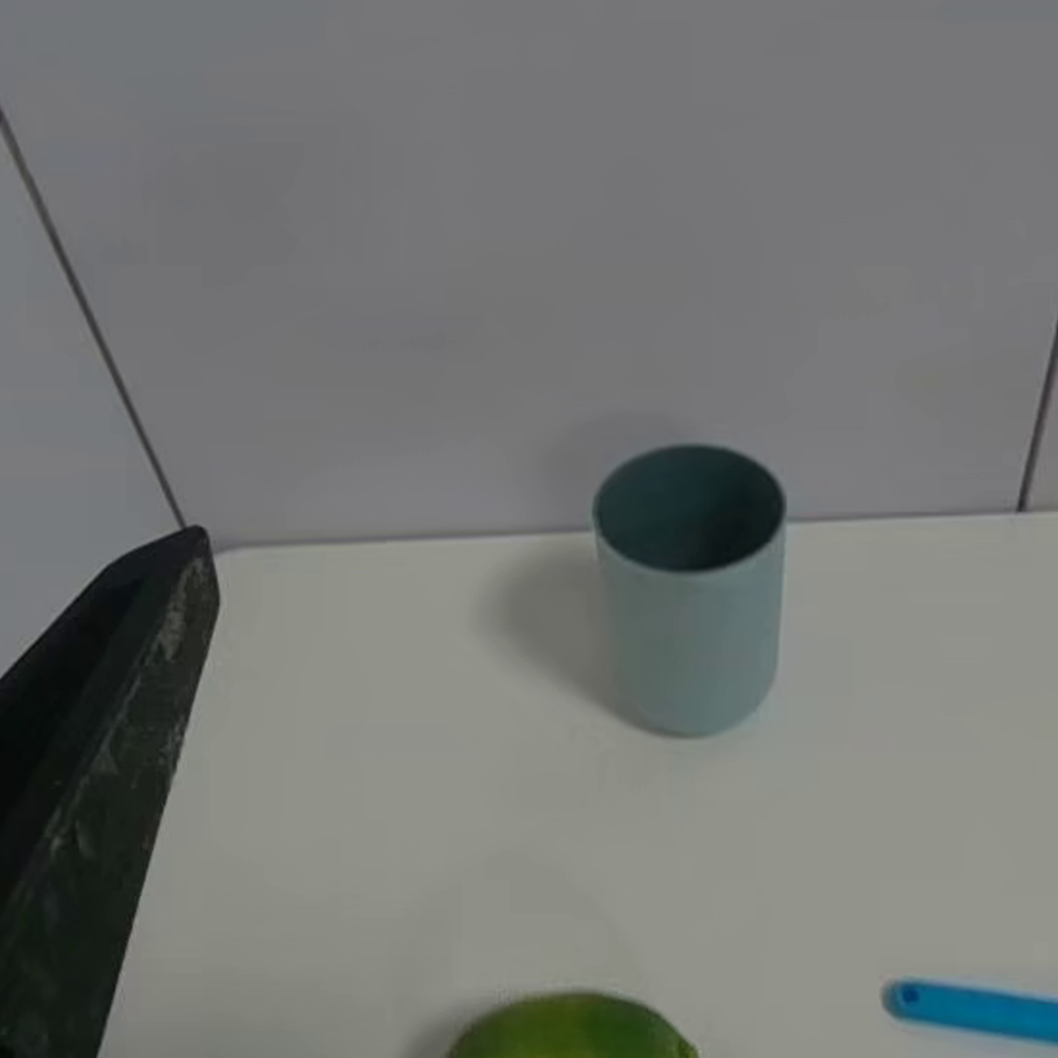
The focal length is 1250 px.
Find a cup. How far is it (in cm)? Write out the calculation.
Location: (687, 514)
Edges: (688, 445), (688, 735)
Size in the image = 735 - 445 = 290 px
True size: about 11.7 cm
Distance = focal length * true size / size in the image = 1250 * 11.7 / 290 = 50.4 cm
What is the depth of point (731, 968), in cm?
44.2
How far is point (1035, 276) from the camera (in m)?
0.477
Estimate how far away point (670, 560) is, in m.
0.509
